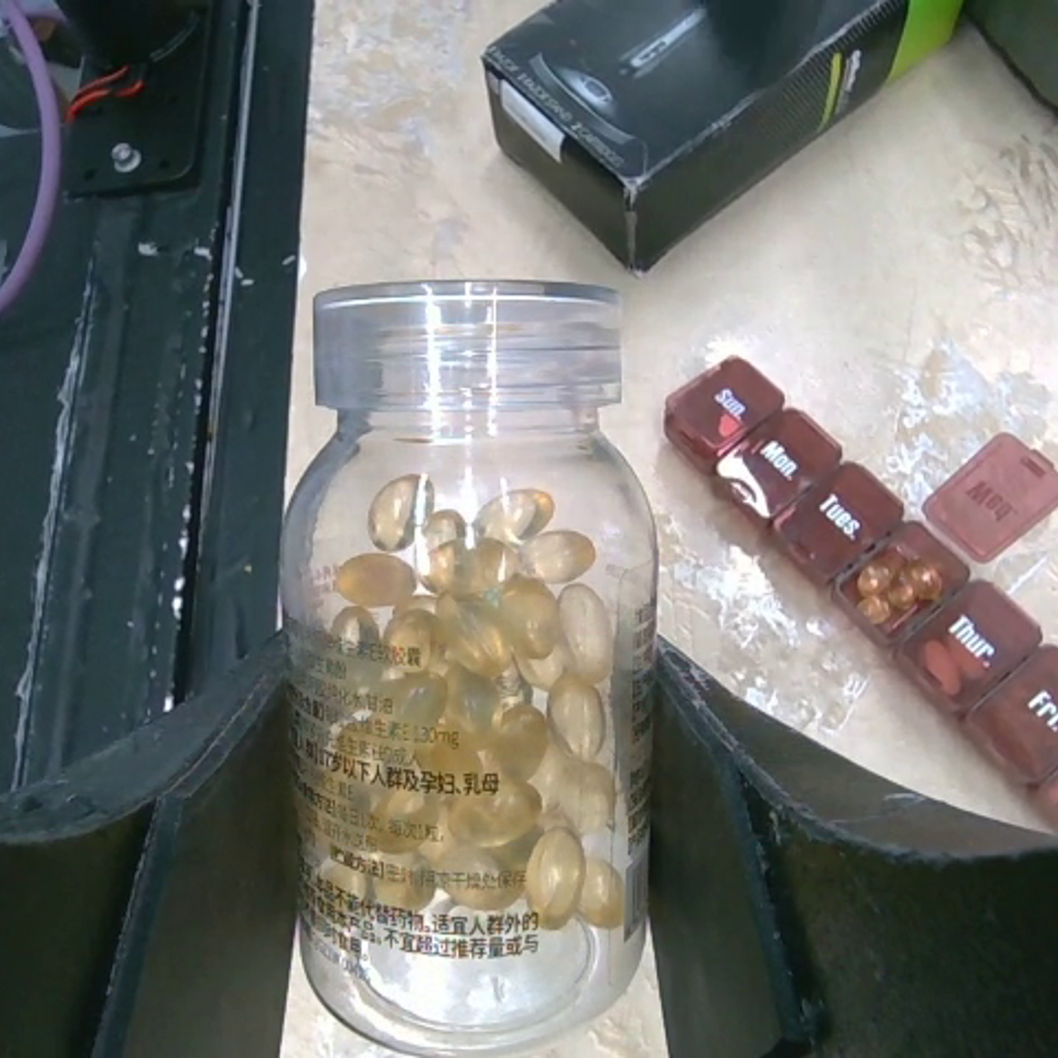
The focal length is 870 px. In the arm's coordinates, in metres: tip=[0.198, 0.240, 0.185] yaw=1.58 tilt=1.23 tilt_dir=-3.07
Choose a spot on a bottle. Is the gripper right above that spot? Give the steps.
Bottle: at (468, 574)
Going straight down, the gripper lands at: (474, 646)
Error right in the image ≈ 0.009 m
Error up in the image ≈ -0.005 m, ignoring height (the point only appears above the landing spot because of the viewpoint)
Image right, in the arm's axes = (cos(yaw), sin(yaw)) = (cos(1.58), sin(1.58)) = (-0.009, 1.000)
Image up, in the arm's axes = (-sin(yaw), cos(yaw)) = (-1.000, -0.009)
Move = error right × image right + error up × image up = 0.009 × (-0.009, 1.000) + (-0.005) × (-1.000, -0.009) = (0.005, 0.009) m
Goal = tip + move = (0.198, 0.240) + (0.005, 0.009) = (0.203, 0.249) m
Distance to move = √(0.005² + 0.009²) = 0.010 m
Lined up (within 0.02 m)? 0.010 < 0.02, so yes
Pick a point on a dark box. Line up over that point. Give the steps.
Dark box: at (649, 111)
Going straight down, the gripper lands at: (474, 646)
Error right in the image ≈ 0.046 m
Error up in the image ≈ 0.232 m
Image right, in the arm's axes = (cos(yaw), sin(yaw)) = (cos(1.58), sin(1.58)) = (-0.009, 1.000)
Image up, in the arm's axes = (-sin(yaw), cos(yaw)) = (-1.000, -0.009)
Move = error right × image right + error up × image up = 0.046 × (-0.009, 1.000) + 0.232 × (-1.000, -0.009) = (-0.232, 0.044) m
Goal = tip + move = (0.198, 0.240) + (-0.232, 0.044) = (-0.034, 0.284) m
Distance to move = √((-0.232)² + 0.044²) = 0.236 m
Lined up before the move (within 0.02 m)? 0.236 ≥ 0.02, so no
